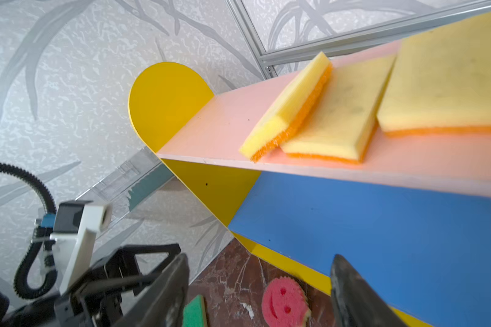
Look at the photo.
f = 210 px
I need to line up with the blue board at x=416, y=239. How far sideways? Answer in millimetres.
255mm right.

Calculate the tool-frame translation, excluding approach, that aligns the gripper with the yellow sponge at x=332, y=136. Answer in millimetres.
60mm right, 22mm up.

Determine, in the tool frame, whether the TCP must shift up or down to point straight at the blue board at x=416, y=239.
Down.

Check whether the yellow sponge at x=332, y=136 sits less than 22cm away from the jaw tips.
Yes.

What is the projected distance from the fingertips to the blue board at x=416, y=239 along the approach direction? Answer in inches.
6.5in.

